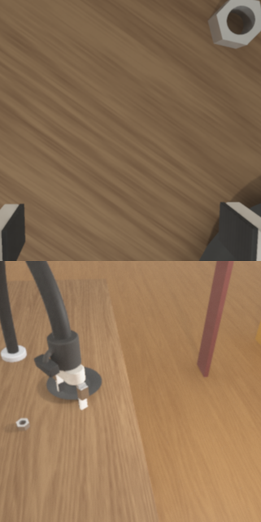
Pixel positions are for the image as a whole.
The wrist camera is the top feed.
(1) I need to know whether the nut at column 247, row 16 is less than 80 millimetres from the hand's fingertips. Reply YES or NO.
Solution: NO
